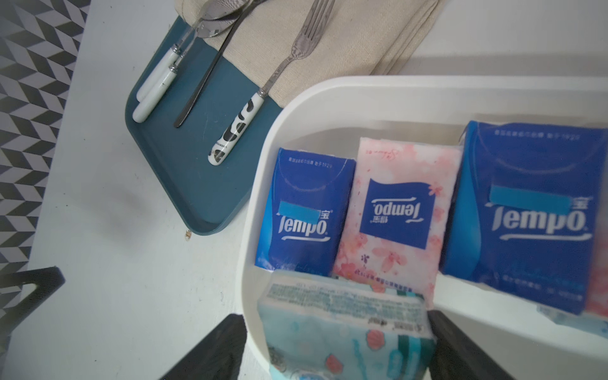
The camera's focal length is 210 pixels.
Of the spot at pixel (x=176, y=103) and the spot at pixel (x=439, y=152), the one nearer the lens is the spot at pixel (x=439, y=152).
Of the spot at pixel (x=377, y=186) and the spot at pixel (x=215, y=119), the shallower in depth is the spot at pixel (x=377, y=186).
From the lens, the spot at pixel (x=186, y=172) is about 9 inches away.
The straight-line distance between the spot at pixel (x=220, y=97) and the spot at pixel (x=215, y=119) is 1 inch.
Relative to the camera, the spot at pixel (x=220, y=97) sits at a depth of 9 inches.
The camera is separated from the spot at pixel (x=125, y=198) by 11 inches.
